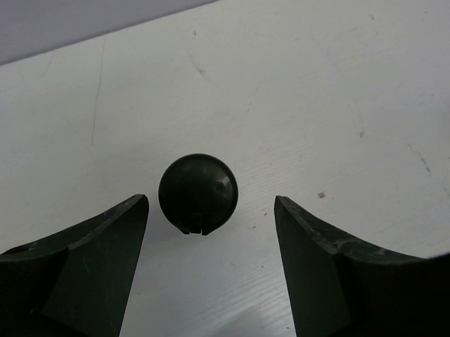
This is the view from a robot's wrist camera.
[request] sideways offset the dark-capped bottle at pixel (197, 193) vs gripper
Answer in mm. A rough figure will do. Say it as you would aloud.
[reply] five millimetres to the left
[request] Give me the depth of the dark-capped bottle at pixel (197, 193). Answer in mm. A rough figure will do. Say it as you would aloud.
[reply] one hundred thirty-seven millimetres
